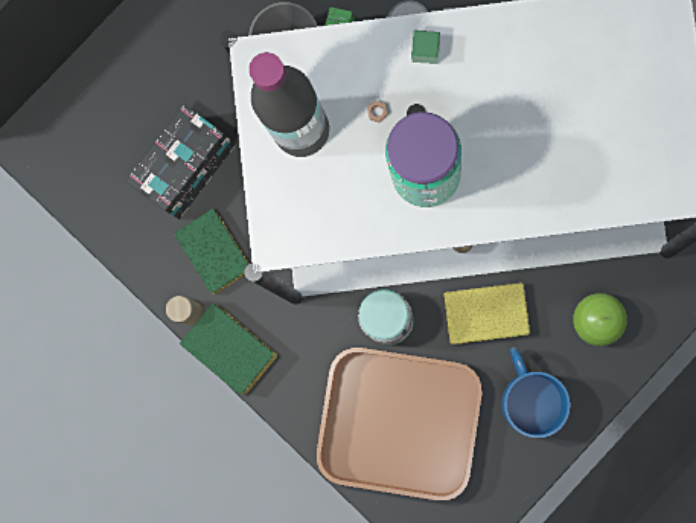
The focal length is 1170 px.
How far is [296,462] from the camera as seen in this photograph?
2.462 metres

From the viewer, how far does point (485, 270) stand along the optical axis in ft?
4.997

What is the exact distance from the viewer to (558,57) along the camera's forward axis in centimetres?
122.2

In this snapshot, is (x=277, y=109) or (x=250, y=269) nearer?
(x=277, y=109)

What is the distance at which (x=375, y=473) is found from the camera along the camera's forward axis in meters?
1.509

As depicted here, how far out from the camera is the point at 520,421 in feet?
4.916

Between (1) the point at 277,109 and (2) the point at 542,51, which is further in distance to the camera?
(2) the point at 542,51

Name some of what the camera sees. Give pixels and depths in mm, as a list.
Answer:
- tray (399, 424): 1513 mm
- jar (424, 159): 1084 mm
- mug (535, 401): 1499 mm

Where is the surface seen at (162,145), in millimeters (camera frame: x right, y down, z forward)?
(-236, -147, 1505)

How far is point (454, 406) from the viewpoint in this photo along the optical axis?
4.951ft

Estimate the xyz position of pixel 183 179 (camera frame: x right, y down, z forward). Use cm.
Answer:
(-20.8, -10.4, 149.8)

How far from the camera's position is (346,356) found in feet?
4.955

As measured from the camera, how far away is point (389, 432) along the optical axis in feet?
4.964

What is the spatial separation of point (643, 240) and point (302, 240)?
51.6 centimetres

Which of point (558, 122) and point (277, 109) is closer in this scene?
point (277, 109)

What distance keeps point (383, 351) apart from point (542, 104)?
1.369 ft

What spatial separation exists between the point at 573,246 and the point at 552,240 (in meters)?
0.029

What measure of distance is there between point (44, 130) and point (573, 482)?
52.97 inches
